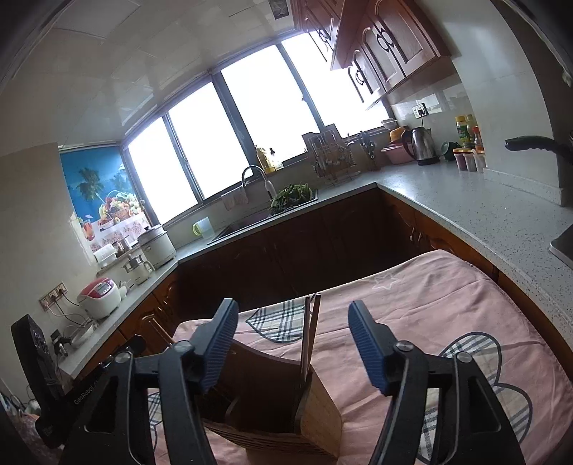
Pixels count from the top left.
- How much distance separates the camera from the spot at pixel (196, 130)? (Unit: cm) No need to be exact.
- 181 cm, roughly.
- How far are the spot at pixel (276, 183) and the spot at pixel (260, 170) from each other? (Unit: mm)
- 176 mm or so.
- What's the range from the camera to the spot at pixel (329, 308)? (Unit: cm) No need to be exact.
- The camera is 45 cm from the spot at pixel (329, 308).
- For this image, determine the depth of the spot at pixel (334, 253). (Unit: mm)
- I'd say 1311 mm.
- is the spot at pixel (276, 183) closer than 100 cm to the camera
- no
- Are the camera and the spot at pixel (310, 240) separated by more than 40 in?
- yes
